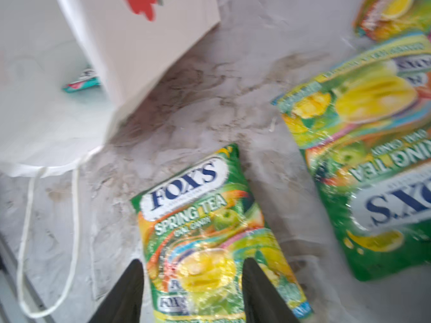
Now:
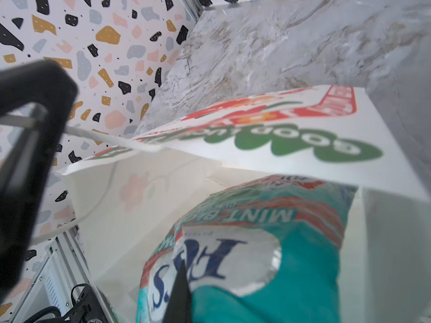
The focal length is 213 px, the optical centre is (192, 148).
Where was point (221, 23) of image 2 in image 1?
out of view
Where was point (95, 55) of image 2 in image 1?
out of view
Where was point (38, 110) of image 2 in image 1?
moved
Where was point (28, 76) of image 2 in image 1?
moved
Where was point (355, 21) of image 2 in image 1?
out of view
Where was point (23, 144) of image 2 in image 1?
moved
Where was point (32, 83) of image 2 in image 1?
moved
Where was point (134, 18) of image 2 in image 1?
out of view
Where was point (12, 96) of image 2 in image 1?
moved
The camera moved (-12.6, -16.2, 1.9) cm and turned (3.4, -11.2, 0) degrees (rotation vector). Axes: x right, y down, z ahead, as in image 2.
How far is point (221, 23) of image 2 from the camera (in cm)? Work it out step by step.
In image 1: out of view, so can't triangulate
Depth by eye ≈ 57.0 cm
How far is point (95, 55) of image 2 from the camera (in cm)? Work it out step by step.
In image 1: out of view, so can't triangulate
Depth by eye ≈ 54.5 cm
